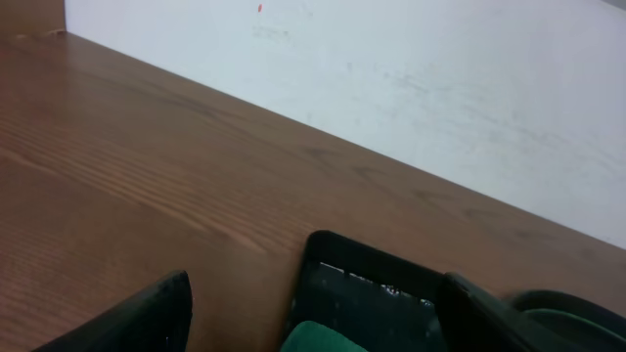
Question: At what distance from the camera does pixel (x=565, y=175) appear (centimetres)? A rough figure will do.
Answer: 58cm

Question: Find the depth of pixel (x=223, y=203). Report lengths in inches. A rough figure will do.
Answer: 14in

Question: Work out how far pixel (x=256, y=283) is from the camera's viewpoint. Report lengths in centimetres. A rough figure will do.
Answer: 29cm

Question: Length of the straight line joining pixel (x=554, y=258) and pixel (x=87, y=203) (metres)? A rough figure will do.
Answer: 0.65m

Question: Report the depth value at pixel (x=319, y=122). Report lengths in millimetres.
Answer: 609mm

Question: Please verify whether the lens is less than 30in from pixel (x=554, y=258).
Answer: Yes

